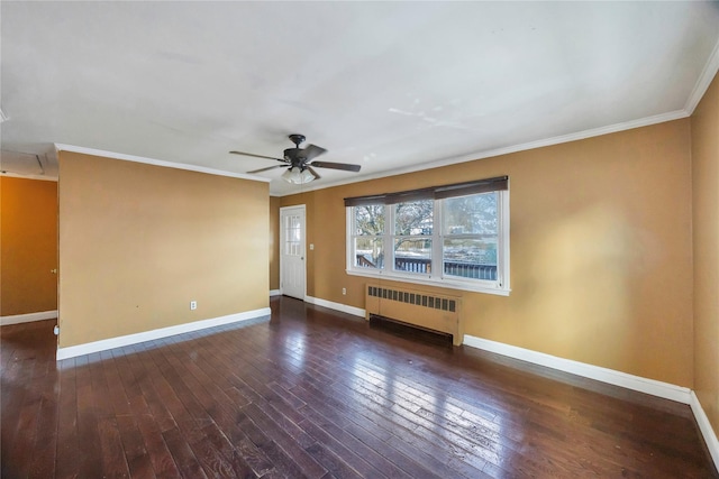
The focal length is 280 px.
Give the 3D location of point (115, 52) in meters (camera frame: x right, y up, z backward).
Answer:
(-1.43, 1.10, -1.64)

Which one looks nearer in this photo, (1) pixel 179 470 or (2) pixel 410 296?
(1) pixel 179 470

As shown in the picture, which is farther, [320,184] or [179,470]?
[320,184]

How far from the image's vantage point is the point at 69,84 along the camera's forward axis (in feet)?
6.51

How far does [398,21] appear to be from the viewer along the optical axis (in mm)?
1420

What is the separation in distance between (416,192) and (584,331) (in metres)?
2.59

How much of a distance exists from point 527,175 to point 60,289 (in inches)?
219

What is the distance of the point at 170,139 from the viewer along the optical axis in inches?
122

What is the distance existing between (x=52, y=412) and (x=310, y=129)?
3238mm

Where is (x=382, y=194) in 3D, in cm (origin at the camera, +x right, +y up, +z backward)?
(39, 75, -471)

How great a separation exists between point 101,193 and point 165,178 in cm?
74

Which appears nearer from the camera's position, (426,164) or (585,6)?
(585,6)

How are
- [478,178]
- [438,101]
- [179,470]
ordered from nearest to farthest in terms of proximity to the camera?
[179,470] < [438,101] < [478,178]

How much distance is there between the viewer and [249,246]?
16.2 ft

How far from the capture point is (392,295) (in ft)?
14.5

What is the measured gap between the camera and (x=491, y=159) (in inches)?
139

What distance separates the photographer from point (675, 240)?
8.02ft

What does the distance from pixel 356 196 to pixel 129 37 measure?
12.4ft

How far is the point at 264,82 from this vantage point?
195 cm

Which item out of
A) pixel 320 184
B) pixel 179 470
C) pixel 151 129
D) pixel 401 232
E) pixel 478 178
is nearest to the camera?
pixel 179 470

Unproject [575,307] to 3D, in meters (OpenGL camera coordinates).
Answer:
(2.25, -0.71, -2.92)

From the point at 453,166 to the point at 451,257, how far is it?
4.16 feet

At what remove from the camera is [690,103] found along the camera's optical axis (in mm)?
2227
